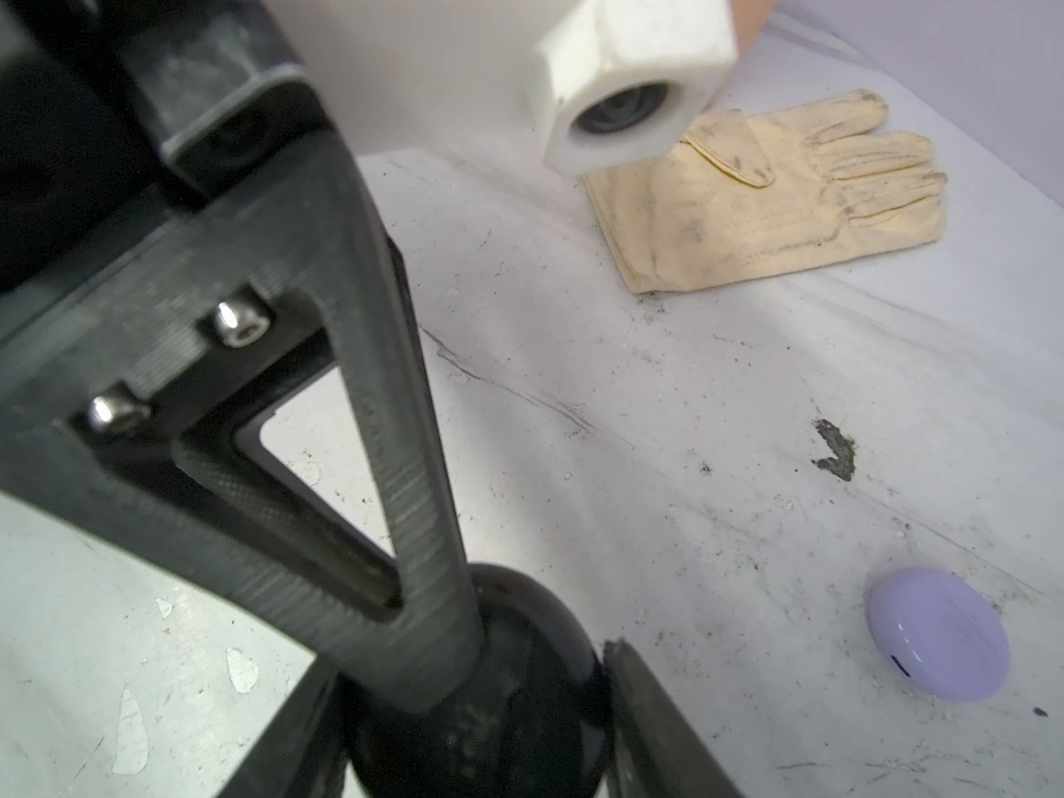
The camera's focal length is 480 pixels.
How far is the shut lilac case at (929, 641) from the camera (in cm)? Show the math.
Real size ≈ 4.9 cm
Edge pixels: (900, 671), (979, 592)
Size in pixels = √((979 − 900)² + (671 − 592)²) = 112 px
Depth = focal length × real size ÷ size in pixels = 480 × 4.9 ÷ 112 = 21.0 cm
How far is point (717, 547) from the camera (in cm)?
23.1
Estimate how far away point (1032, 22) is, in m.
0.334
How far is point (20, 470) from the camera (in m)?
0.061
